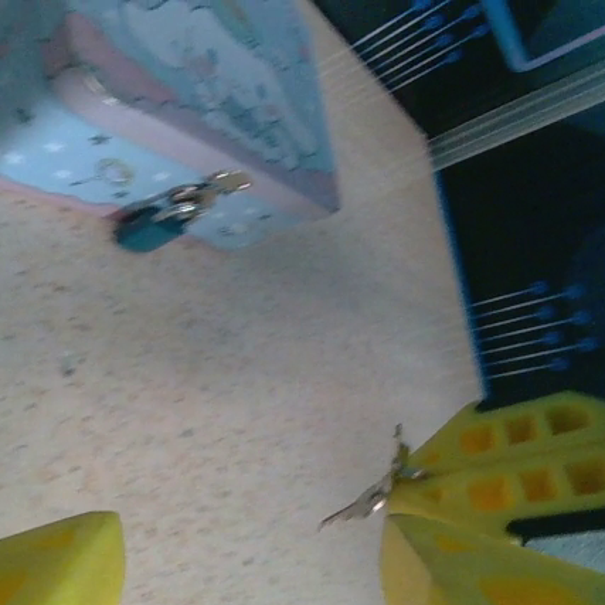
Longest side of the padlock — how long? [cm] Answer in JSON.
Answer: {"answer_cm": 6.9}
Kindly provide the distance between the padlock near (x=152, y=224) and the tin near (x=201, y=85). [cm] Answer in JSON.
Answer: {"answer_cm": 6.3}
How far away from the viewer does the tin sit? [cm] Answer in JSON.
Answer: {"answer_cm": 21.4}
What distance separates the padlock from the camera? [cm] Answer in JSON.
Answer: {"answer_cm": 24.7}
